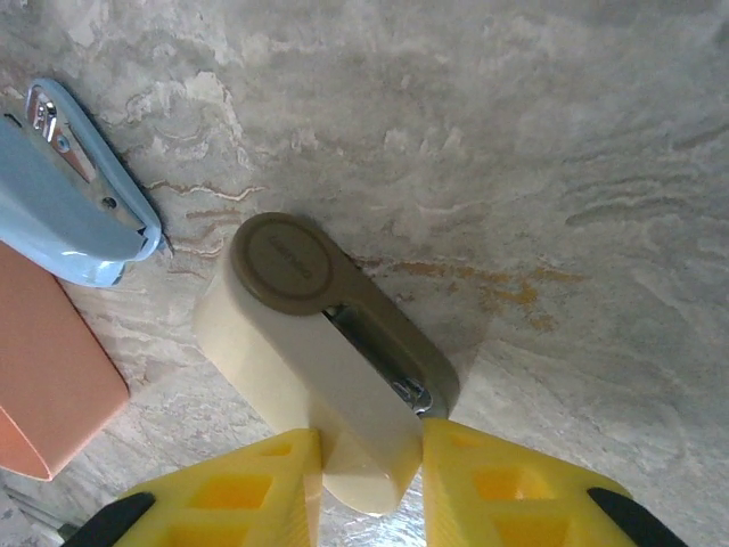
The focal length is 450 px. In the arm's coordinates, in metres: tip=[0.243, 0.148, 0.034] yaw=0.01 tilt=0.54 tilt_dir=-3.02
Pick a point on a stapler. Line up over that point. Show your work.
Stapler: pixel (294, 325)
Spot straight below the gripper: (371, 442)
Error right in the image: about -0.018 m
Error up in the image: about 0.023 m
Image right, in the arm's axes = (cos(yaw), sin(yaw)) = (cos(0.01), sin(0.01)) = (1.000, 0.010)
Image up, in the arm's axes = (-sin(yaw), cos(yaw)) = (-0.010, 1.000)
Move = error right * image right + error up * image up = -0.018 * (1.000, 0.010) + 0.023 * (-0.010, 1.000) = (-0.018, 0.023) m
Goal = tip + move = (0.243, 0.148) + (-0.018, 0.023) = (0.225, 0.171) m
Length of the move = sqrt((-0.018)^2 + 0.023^2) = 0.029 m
Lined up before the move (within 0.02 m)? 0.029 >= 0.02, so no
